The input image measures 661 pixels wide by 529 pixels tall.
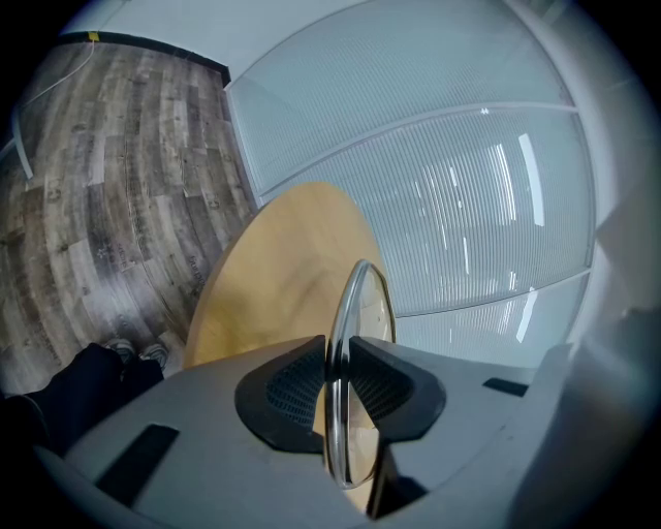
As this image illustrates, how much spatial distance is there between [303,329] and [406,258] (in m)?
0.780

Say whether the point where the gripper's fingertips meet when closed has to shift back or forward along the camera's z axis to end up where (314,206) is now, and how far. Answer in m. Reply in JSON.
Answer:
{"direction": "forward", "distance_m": 0.136}

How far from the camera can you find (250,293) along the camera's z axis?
0.117m

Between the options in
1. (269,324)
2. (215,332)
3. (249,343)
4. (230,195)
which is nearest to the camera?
(215,332)

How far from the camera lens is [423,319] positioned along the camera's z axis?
86.8 cm

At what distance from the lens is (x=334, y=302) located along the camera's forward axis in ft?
0.810

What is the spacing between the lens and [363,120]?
0.626 meters

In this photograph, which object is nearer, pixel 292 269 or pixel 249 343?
pixel 249 343

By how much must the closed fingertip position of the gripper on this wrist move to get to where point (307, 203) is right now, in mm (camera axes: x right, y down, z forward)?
(-48, -146, 116)

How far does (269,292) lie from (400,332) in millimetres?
1058

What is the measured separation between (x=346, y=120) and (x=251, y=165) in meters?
0.694

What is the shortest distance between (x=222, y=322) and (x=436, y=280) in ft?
3.137

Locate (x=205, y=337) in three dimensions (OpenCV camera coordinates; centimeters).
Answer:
(-8.2, 4.7, 7.8)

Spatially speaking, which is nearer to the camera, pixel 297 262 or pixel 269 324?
pixel 269 324

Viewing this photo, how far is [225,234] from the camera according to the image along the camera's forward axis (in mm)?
750

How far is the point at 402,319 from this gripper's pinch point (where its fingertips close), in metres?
0.965

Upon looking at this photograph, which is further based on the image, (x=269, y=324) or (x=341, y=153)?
(x=341, y=153)

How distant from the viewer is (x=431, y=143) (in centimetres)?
56.7

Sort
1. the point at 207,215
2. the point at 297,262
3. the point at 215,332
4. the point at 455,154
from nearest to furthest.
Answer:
the point at 215,332, the point at 297,262, the point at 455,154, the point at 207,215

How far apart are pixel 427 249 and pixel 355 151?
2.104 ft

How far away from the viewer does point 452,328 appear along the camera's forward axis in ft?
2.686

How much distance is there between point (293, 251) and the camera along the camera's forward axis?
0.587 feet

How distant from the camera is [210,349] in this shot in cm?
7.8

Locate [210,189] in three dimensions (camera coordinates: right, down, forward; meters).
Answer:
(-0.685, -0.414, 0.683)

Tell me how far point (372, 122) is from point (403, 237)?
2.053 feet

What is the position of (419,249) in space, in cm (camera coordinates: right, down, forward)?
(46.1, -7.7, 76.7)

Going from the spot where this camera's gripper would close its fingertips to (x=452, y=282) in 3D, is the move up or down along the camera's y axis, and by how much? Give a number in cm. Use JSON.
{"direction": "down", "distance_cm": 5.2}
